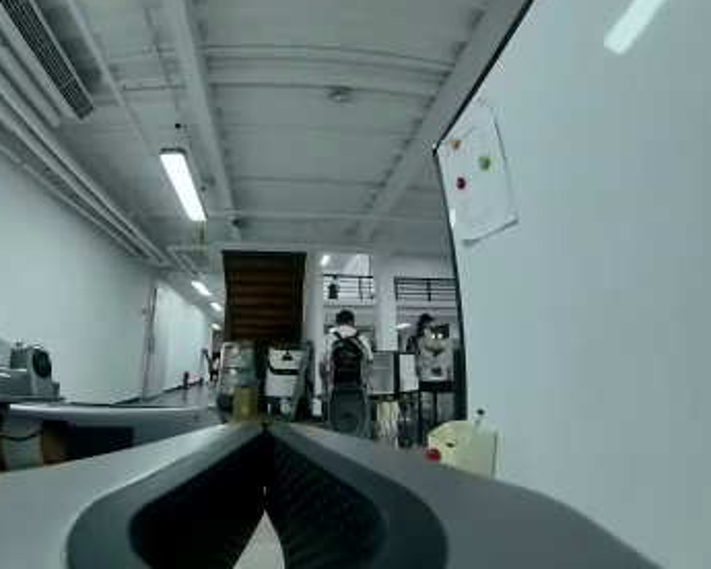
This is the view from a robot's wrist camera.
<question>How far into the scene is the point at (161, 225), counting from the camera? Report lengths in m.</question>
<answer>3.327 metres.</answer>
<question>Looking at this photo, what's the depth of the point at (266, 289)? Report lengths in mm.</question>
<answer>4637 millimetres.</answer>
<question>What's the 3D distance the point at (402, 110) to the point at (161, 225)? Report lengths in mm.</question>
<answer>3061 millimetres.</answer>
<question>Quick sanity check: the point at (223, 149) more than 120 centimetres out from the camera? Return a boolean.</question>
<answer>True</answer>
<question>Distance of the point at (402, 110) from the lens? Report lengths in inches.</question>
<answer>81.1 inches.</answer>
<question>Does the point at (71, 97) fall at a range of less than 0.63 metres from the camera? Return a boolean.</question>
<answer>False</answer>
